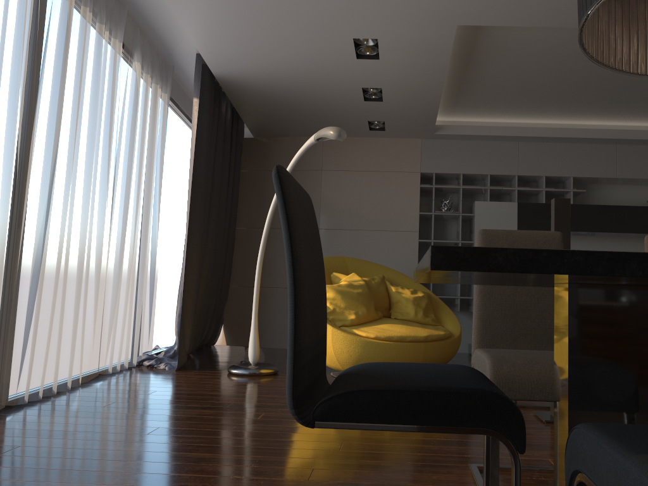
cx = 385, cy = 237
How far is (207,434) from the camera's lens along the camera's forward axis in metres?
2.58

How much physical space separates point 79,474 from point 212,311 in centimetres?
416

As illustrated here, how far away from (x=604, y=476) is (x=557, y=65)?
4.59m

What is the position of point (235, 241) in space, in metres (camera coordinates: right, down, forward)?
(-1.80, 0.05, 6.66)

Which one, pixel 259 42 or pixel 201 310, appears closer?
pixel 259 42

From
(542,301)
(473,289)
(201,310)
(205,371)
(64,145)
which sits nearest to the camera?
(542,301)

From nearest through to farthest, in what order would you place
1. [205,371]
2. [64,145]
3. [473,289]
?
[64,145] → [205,371] → [473,289]

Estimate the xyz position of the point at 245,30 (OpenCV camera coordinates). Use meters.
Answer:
(-0.99, -1.47, 3.94)

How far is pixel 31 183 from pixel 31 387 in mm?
1137

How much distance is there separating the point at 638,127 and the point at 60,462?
20.8ft

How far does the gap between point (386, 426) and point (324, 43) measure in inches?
138

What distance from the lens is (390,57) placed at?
4.33 metres

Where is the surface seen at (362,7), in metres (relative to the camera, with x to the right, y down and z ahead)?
(-0.15, -1.48, 3.58)

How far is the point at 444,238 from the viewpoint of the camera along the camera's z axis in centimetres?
679

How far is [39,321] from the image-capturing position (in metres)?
3.17

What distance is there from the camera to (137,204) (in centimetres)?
442

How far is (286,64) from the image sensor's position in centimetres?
453

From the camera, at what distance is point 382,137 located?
654 cm

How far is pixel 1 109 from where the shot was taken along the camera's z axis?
2.73 m

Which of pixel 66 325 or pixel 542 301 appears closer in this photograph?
pixel 542 301

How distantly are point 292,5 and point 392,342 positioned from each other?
7.91ft

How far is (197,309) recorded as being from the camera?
5.41 m

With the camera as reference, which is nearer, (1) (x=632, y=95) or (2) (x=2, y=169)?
(2) (x=2, y=169)
